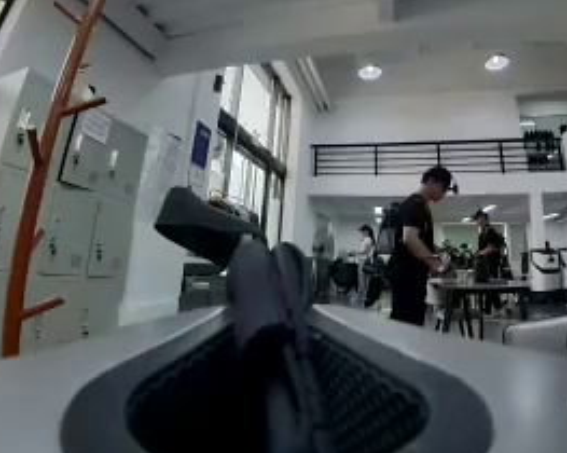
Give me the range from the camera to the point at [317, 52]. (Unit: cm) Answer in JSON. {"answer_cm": 218.0}
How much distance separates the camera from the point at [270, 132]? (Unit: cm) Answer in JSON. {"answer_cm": 634.4}
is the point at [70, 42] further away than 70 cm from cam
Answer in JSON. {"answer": true}
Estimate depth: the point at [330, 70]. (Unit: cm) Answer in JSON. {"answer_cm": 702.8}
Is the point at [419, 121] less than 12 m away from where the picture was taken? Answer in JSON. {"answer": true}
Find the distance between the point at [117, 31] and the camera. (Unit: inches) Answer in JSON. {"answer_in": 79.4}
